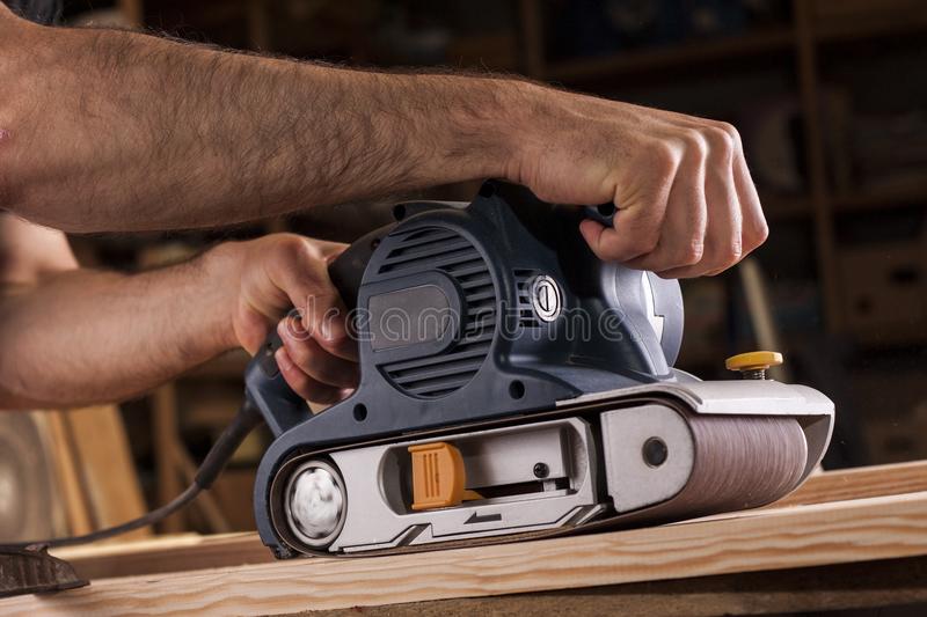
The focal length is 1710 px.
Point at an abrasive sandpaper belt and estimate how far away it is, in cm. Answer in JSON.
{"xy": [708, 484], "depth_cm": 89.2}
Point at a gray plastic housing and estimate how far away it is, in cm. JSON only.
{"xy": [475, 328], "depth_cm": 97.5}
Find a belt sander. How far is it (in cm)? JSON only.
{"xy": [515, 395], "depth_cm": 94.2}
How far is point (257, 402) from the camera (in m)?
1.150
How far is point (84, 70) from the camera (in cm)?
102.2
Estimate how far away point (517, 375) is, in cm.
94.1
